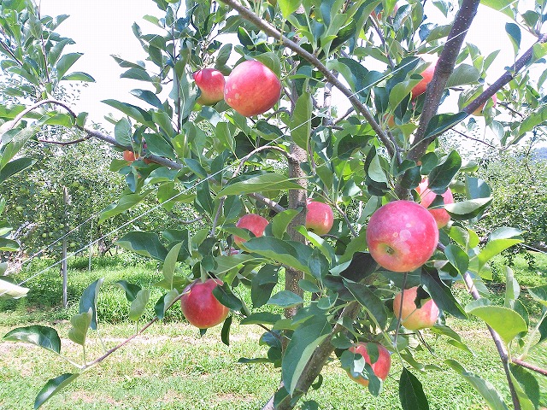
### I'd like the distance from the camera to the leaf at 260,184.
0.779m

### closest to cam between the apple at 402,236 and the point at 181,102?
the apple at 402,236

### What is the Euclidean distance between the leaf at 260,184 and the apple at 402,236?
0.180m

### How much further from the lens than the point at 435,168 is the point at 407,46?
0.315m

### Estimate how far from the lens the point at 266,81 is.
0.980m

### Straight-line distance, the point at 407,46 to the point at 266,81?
0.266m

